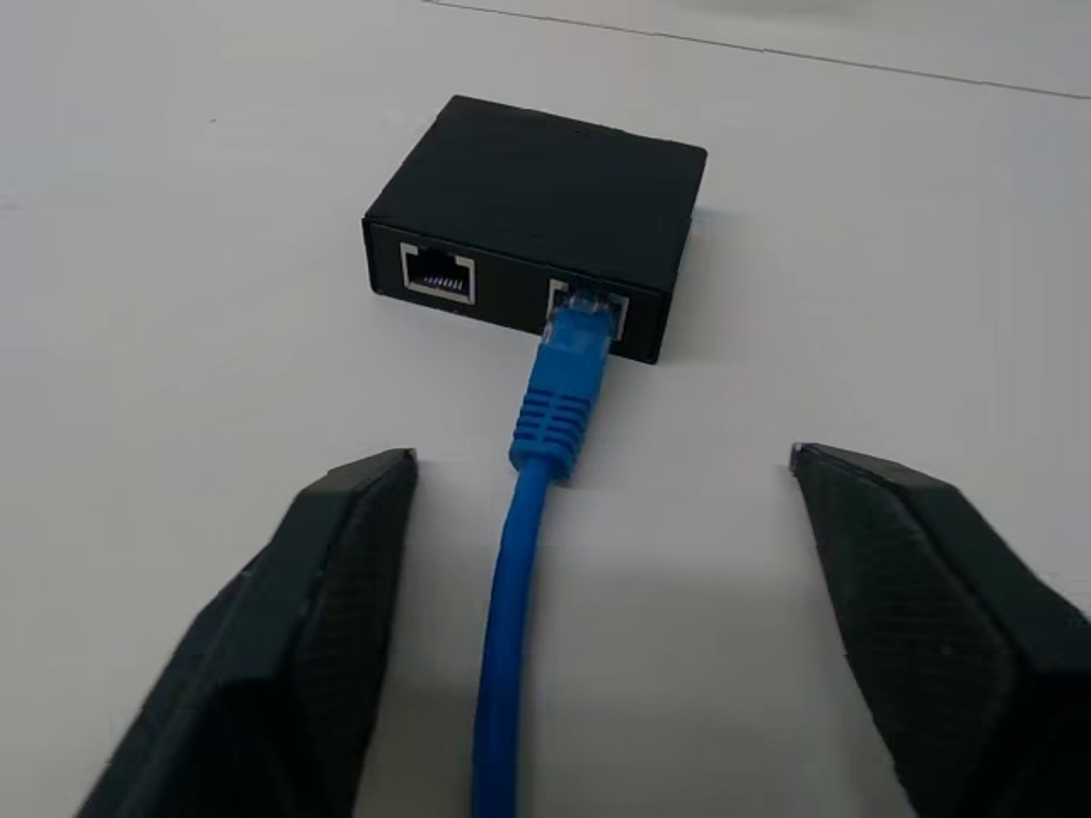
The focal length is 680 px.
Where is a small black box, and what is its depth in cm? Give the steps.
Pixel: (513, 208)
Endpoints: (387, 185), (680, 257)
Size in the image = sqrt((680 - 387)^2 + (257 - 185)^2) = 302 px
True size ≈ 5.5 cm
Distance from the camera = focal length * true size / size in the image = 680 * 5.5 / 302 = 12.4 cm
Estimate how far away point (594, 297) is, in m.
0.118
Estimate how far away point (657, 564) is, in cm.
10.4
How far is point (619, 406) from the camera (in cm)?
12.4
